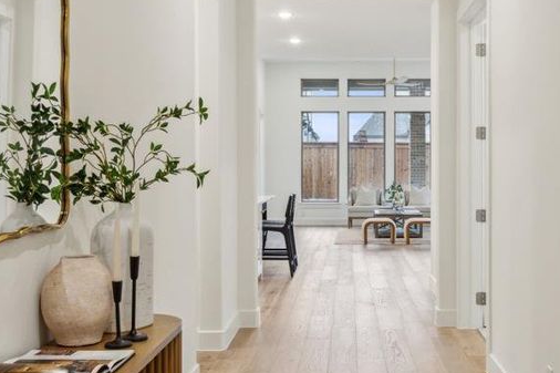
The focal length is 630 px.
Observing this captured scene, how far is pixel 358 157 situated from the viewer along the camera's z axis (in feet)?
38.7

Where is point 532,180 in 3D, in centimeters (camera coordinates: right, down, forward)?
(109, -2, 262)

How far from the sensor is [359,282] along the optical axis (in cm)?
621

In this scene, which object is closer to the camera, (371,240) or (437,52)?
(437,52)

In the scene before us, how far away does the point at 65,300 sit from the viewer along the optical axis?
5.67 feet

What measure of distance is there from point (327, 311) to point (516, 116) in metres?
2.60

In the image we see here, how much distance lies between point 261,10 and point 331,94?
14.7 feet

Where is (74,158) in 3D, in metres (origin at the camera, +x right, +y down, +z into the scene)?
(-0.55, -0.07, 1.77)

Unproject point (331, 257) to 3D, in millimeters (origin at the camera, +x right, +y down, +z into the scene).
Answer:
(653, 887, 7909)

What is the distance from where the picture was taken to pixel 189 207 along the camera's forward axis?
3290 mm

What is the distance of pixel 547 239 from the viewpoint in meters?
2.43

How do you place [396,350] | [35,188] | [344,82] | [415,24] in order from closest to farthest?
[35,188]
[396,350]
[415,24]
[344,82]

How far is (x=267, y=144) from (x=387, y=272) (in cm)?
557

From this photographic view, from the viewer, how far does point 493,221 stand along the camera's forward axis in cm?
337

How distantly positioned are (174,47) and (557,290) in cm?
202

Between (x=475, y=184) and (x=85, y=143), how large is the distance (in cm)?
306

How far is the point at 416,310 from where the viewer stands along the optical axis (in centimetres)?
500

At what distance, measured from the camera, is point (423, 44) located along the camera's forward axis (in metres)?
9.54

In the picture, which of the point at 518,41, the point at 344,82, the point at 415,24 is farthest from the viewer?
the point at 344,82

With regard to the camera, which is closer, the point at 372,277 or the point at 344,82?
the point at 372,277

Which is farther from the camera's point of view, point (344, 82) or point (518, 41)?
point (344, 82)

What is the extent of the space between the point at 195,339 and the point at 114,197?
5.35ft

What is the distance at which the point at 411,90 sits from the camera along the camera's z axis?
11590 millimetres
